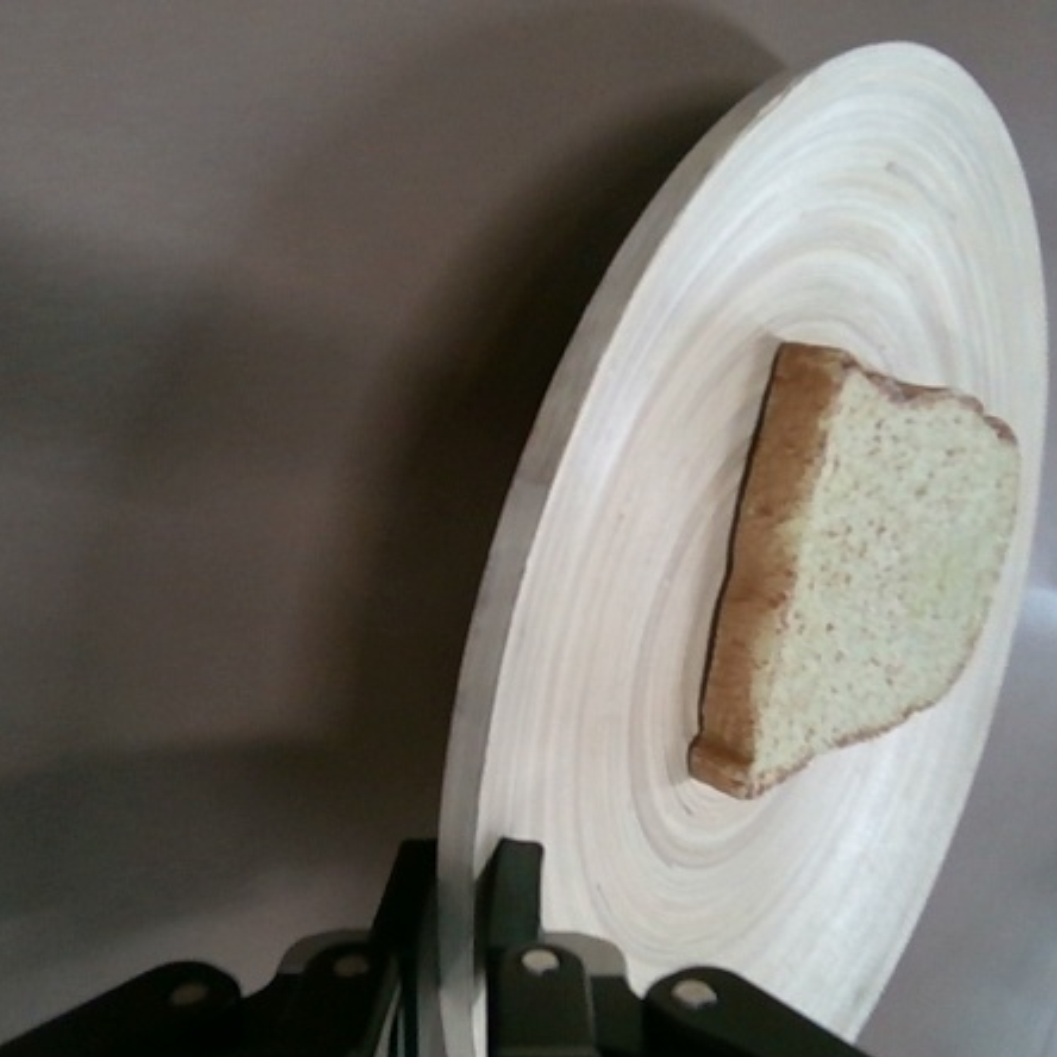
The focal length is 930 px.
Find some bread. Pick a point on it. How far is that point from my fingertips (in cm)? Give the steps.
Where the fingertips would meet: pixel (466, 930), depth ≈ 16.4 cm
Bread: pixel (860, 574), depth ≈ 25.0 cm
Ahead = object depth - fingertip depth = 25.0 - 16.4 = 8.6 cm
Right of the fingertips ≈ 10.2 cm
Down from the fingertips ≈ -6.4 cm
Total distance = √(ahead² + right² + down²) = √(8.6² + 10.2² + (-6.4)²) = 14.8 cm
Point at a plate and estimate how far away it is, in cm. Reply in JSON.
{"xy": [874, 265], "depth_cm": 23.0}
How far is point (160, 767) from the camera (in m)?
0.162
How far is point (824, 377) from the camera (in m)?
0.215
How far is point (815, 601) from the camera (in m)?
0.238
